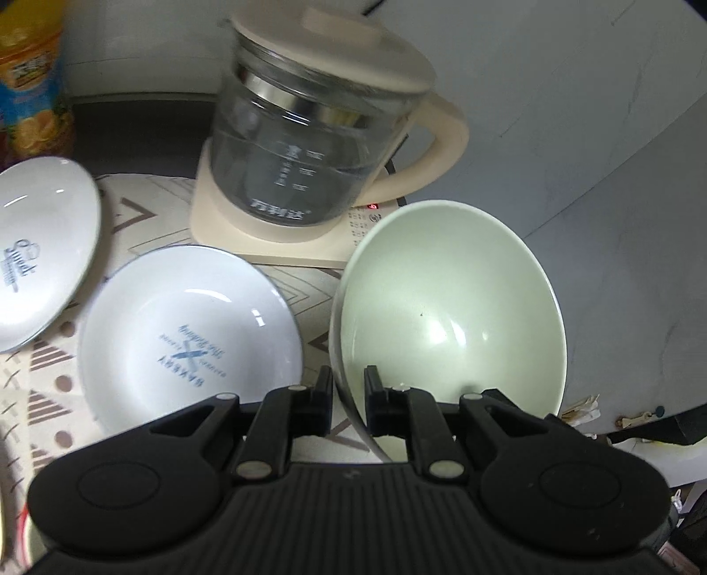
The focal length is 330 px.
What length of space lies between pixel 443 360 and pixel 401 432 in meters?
0.113

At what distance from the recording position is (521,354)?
0.622ft

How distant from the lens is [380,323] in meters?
0.196

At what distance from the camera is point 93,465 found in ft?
0.156

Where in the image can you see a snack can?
[31, 79]

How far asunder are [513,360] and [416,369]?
0.066 m

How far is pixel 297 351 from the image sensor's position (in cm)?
24.4

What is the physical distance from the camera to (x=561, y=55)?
284mm

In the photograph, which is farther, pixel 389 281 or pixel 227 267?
pixel 227 267

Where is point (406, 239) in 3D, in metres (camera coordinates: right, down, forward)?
(0.032, -0.032, 0.184)

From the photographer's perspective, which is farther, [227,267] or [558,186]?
[558,186]

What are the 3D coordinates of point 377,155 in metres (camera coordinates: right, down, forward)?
(0.020, -0.101, 0.224)

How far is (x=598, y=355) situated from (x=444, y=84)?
0.688m

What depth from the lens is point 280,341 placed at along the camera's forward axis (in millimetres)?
249

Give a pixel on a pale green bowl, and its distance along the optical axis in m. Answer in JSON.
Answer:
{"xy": [451, 305], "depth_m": 0.209}

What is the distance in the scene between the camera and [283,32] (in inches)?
5.54

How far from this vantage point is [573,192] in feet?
2.061

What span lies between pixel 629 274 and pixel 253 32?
803 mm

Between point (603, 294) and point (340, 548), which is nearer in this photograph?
point (340, 548)
